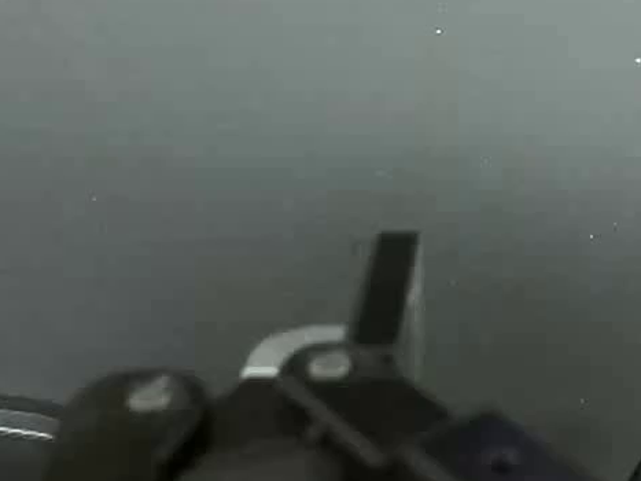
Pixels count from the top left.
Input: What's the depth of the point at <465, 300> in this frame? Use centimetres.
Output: Roughly 64.8 centimetres.
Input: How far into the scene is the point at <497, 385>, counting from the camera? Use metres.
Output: Roughly 0.665 metres.
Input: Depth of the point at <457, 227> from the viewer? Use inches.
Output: Roughly 24.9 inches.
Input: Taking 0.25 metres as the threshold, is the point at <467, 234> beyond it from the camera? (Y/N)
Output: Y.
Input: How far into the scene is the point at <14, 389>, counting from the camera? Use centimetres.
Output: Roughly 73.3 centimetres.
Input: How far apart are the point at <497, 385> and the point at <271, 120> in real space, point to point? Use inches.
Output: Roughly 8.9 inches.
